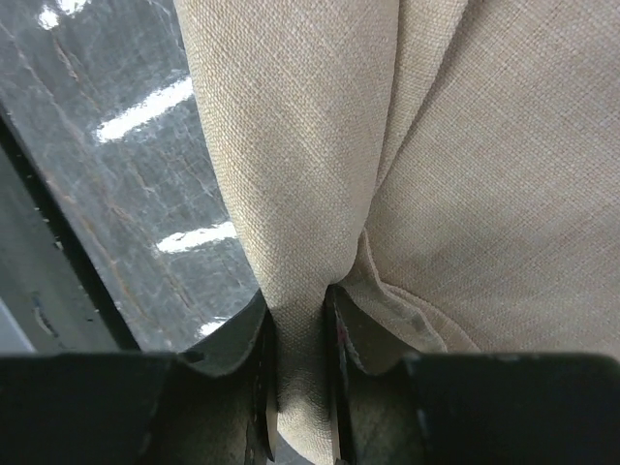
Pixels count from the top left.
(1) Which object has the greater depth, the surface at 423,138 or the surface at 248,272? Tell me briefly.
Solution: It's the surface at 248,272.
(2) Find the distance between the surface at 453,72 and the camera. Tell me briefly.
Solution: About 10.8 cm.
(3) is the surface at 267,339 closer than 20 cm to the camera
Solution: yes
(4) Looking at this photo, what's the depth of the surface at 392,339? Tell me briefly.
Solution: That's 8.6 cm.
(5) How far is the surface at 194,187 from where the picture was taken? Tell me briefly.
Solution: 16.5 cm.
(6) What is the distance between the camera and the surface at 127,300? Tell me briefly.
Solution: I'd say 22.6 cm.
